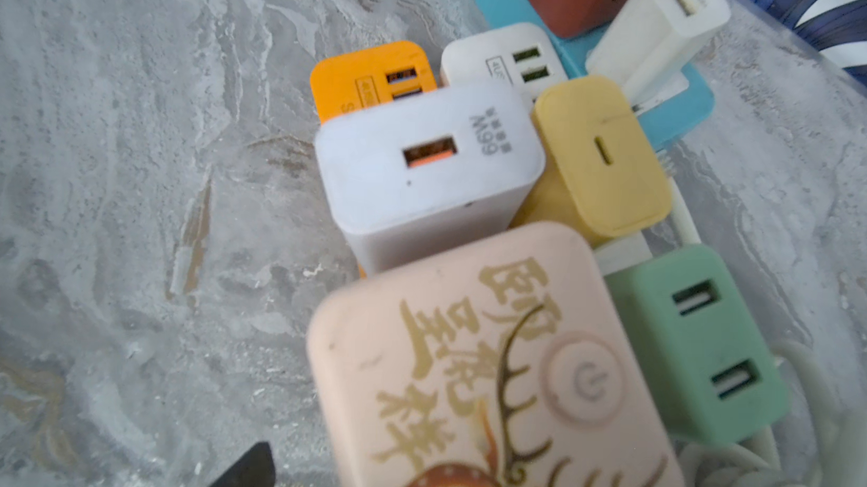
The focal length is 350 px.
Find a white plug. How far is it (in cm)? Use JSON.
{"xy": [674, 13], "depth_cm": 11.5}
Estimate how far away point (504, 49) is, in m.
0.14
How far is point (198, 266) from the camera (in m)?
0.15
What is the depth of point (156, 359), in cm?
14.2
